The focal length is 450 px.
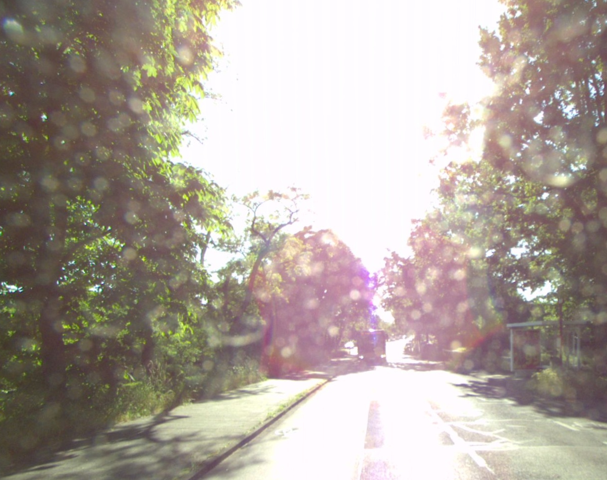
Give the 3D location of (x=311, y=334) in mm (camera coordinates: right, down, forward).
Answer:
(843, 8603, 41442)

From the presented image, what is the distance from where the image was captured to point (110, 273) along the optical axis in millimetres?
11975

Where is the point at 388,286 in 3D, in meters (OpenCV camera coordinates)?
(9.17, 4.72, 47.24)

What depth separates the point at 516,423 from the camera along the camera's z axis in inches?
330

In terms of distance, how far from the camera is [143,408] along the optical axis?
10.2 meters

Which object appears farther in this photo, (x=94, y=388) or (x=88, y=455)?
(x=94, y=388)

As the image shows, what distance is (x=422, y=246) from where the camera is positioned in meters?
27.0

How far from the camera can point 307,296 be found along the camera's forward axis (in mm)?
42837

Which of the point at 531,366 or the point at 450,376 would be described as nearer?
the point at 531,366

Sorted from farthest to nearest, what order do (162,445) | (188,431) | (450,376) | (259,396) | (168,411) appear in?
(450,376) → (259,396) → (168,411) → (188,431) → (162,445)

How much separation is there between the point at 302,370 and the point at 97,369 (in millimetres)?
19181

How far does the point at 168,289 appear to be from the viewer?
11951 millimetres

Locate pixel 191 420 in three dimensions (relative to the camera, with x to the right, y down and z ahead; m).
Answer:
(-2.44, 3.92, 9.78)

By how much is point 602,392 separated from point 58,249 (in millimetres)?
13110

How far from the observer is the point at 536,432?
7381 millimetres

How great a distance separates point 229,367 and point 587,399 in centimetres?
1431

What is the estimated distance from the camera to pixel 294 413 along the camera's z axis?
10949mm

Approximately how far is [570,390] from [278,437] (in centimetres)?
828

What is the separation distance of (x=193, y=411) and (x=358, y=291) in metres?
33.4

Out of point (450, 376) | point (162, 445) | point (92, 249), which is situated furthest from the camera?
point (450, 376)

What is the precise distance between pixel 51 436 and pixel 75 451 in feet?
1.77

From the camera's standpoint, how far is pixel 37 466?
6.29 m

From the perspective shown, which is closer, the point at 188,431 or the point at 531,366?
the point at 188,431
